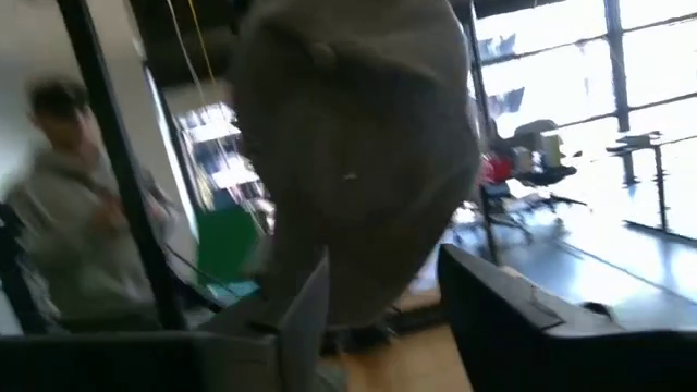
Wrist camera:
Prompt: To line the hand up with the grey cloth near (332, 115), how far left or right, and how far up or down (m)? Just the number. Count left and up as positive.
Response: [0.018, 0.038]

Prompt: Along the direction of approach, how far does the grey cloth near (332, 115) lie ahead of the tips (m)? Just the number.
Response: 0.034

